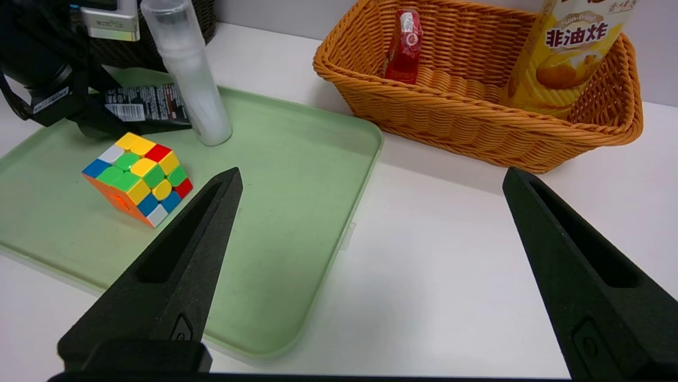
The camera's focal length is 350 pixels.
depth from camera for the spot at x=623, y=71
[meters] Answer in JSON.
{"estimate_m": 0.323}
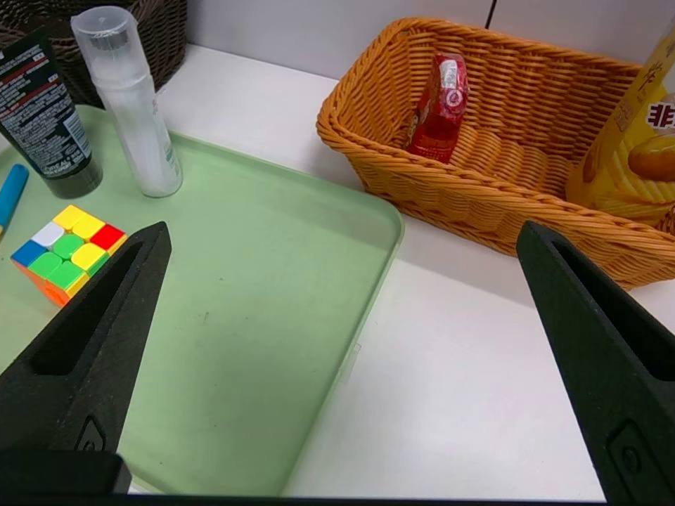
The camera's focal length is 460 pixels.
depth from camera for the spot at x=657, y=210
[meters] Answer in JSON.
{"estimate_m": 0.340}
